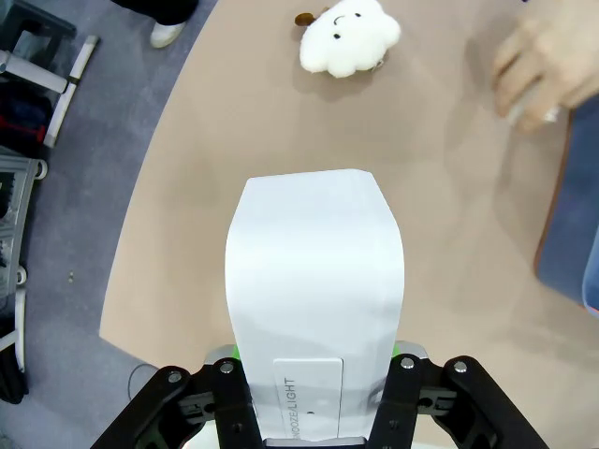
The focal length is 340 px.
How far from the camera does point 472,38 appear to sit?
1.028 feet

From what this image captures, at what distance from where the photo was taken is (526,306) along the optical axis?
1.125ft

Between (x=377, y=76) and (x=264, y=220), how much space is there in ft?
0.928

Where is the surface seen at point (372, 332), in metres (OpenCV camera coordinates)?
(0.021, 0.029, 0.091)

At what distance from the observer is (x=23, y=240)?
1124mm

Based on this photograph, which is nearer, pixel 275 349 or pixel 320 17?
pixel 275 349

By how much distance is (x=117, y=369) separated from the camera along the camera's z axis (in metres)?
1.171

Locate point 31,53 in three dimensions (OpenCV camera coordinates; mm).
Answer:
(-1271, -834, 1078)

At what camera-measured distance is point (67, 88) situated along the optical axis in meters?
1.087

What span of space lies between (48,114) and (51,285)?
73.4 centimetres

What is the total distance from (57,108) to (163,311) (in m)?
1.298

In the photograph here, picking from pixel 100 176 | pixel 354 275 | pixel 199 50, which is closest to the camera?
pixel 354 275

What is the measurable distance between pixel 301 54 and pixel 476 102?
0.648 ft

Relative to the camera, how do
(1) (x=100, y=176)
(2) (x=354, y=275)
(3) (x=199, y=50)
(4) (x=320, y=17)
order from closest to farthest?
(2) (x=354, y=275) < (4) (x=320, y=17) < (3) (x=199, y=50) < (1) (x=100, y=176)

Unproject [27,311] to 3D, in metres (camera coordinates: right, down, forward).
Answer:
(-1.226, 0.372, 1.147)

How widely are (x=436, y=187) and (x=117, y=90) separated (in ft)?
4.036

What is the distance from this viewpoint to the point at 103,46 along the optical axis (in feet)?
3.544

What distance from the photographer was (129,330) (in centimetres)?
32.4

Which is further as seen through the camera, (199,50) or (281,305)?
(199,50)

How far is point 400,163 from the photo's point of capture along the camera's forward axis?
0.322 m

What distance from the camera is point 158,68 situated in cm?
108.2

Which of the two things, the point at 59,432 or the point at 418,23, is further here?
the point at 59,432

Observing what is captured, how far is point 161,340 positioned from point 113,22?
137.6 cm
